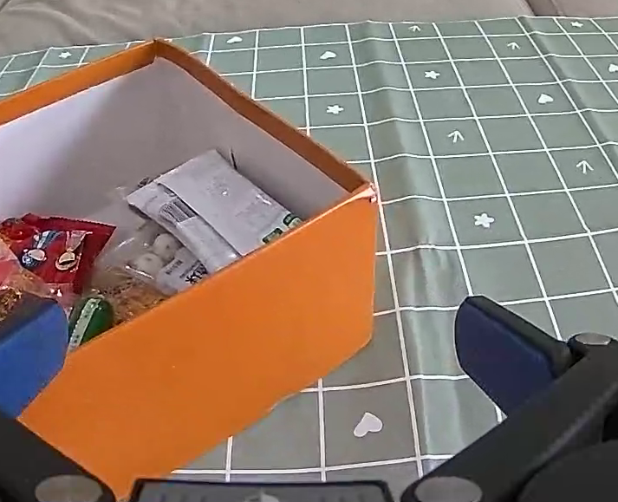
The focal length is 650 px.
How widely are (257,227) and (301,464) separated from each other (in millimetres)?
126

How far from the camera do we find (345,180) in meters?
0.302

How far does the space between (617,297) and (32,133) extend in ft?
1.271

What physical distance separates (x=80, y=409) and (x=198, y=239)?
126 mm

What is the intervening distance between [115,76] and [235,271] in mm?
214

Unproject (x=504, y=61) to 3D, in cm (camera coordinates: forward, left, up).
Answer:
(58.4, -19.0, 17.6)

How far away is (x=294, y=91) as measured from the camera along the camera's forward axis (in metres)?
0.562

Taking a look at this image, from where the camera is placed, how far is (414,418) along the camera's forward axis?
0.331 metres

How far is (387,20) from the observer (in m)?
0.669

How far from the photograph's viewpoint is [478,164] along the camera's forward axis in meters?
0.478

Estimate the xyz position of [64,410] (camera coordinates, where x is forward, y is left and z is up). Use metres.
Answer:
(0.235, 0.093, -0.065)

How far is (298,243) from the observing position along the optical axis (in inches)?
10.62

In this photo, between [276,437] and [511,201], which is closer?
[276,437]

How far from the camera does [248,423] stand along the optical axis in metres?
0.332

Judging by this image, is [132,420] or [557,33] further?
[557,33]

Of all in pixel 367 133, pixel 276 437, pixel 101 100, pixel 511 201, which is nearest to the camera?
pixel 276 437

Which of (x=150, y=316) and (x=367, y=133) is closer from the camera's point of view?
(x=150, y=316)

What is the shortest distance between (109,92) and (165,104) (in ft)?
0.146

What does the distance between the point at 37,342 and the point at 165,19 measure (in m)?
0.643

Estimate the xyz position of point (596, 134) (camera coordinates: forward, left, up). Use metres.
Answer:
(0.493, -0.240, 0.089)

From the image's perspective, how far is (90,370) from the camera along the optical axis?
0.232 m

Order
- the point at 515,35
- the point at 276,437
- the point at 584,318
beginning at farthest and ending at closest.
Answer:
1. the point at 515,35
2. the point at 584,318
3. the point at 276,437

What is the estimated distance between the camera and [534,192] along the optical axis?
0.451 metres
